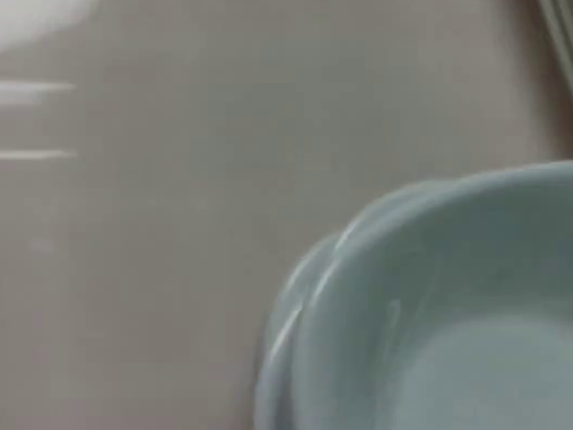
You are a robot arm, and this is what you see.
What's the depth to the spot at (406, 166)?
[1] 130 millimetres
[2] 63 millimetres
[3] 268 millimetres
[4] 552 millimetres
[3] 268 millimetres
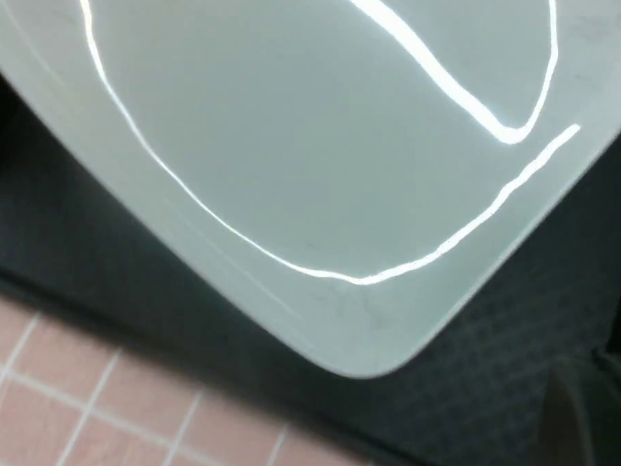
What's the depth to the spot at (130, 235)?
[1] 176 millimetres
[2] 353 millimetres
[2] 353 millimetres
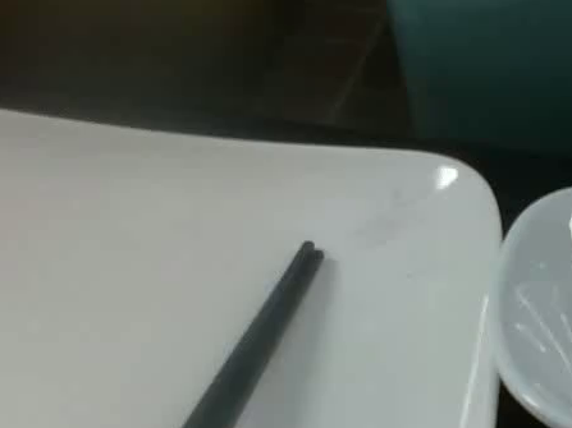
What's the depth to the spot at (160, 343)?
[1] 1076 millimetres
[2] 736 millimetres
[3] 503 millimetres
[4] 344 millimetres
[4] 344 millimetres
